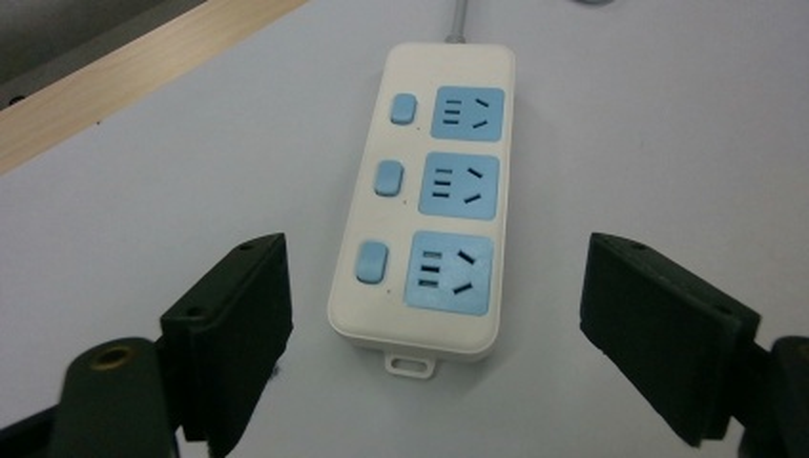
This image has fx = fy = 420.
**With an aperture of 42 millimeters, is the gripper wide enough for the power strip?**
No.

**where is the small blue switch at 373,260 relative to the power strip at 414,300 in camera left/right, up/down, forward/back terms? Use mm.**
Left by 18 millimeters, up by 16 millimeters, forward by 7 millimeters.

